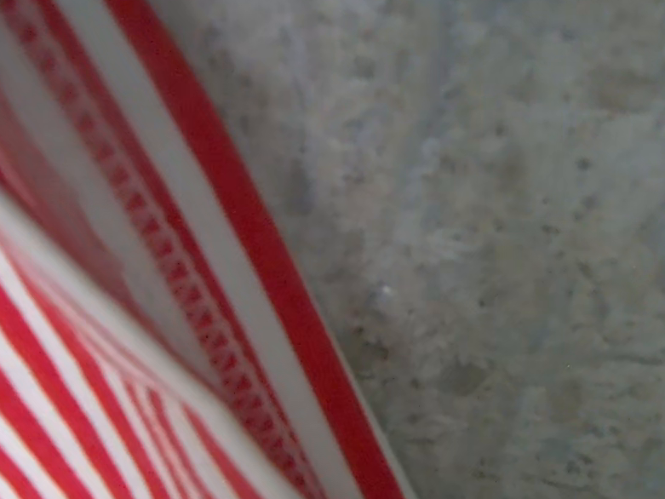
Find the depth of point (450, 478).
Roughly 3in
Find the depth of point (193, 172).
Roughly 3in
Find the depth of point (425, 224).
Roughly 3in
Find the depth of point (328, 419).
Roughly 3in
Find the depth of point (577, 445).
Roughly 3in
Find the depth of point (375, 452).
Roughly 3in
